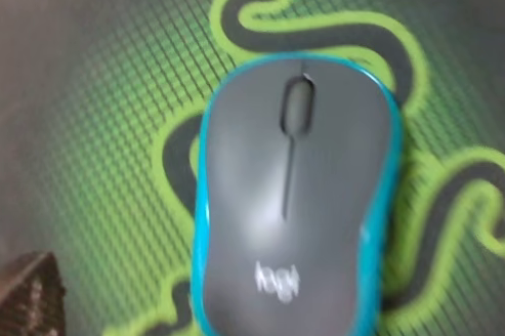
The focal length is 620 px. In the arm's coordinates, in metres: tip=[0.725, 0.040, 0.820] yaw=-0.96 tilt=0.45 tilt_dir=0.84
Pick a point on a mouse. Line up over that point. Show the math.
Mouse: at (298, 164)
Going straight down, the gripper lands at: (310, 261)
Error right in the image ~ -0.003 m
Error up in the image ~ 0.025 m
Image right, in the arm's axes = (cos(yaw), sin(yaw)) = (cos(-0.96), sin(-0.96)) = (0.574, -0.819)
Image up, in the arm's axes = (-sin(yaw), cos(yaw)) = (0.819, 0.574)
Move = error right * image right + error up * image up = -0.003 * (0.574, -0.819) + 0.025 * (0.819, 0.574) = (0.019, 0.017) m
New position = tip + move = (0.725, 0.040) + (0.019, 0.017) = (0.744, 0.057) m
Distance to move = sqrt(0.019**2 + 0.017**2) = 0.025 m
Lined up before moving (within 0.02 m)? 0.025 >= 0.02, so no
